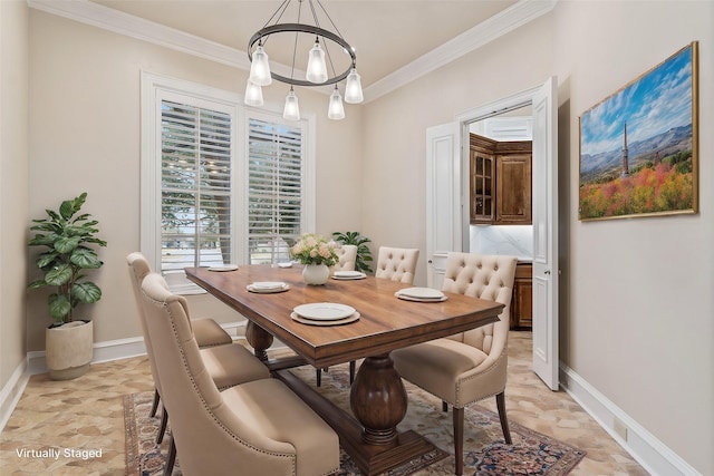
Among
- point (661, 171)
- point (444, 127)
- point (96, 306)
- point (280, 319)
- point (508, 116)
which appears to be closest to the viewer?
point (280, 319)

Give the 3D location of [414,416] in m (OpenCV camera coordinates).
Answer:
(0.38, 1.19, 2.35)

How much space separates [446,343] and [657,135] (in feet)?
5.15

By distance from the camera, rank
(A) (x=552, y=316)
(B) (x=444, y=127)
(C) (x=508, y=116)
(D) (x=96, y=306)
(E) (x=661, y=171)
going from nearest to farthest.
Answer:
(E) (x=661, y=171) → (A) (x=552, y=316) → (D) (x=96, y=306) → (B) (x=444, y=127) → (C) (x=508, y=116)

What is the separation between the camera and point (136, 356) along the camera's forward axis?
3494 mm

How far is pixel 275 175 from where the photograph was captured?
447cm

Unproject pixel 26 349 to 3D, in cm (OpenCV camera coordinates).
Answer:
(-282, 95, 301)

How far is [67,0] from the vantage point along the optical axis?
3.12 m

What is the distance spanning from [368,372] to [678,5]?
90.1 inches

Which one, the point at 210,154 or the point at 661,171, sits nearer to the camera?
the point at 661,171

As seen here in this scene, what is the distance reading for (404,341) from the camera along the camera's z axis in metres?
1.36

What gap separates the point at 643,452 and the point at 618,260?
103cm

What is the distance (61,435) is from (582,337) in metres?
3.47

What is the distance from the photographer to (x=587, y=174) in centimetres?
250

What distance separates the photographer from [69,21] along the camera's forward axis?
3201mm

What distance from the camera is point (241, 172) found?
418cm

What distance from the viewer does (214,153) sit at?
4012 millimetres

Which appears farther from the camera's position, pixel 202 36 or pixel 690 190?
pixel 202 36

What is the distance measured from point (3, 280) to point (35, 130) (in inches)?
56.2

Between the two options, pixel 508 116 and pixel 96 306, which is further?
pixel 508 116

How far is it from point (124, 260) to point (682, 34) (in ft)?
14.4

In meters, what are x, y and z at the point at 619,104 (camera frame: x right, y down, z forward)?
(1.58, -0.80, 2.12)

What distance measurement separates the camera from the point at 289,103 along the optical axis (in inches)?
110
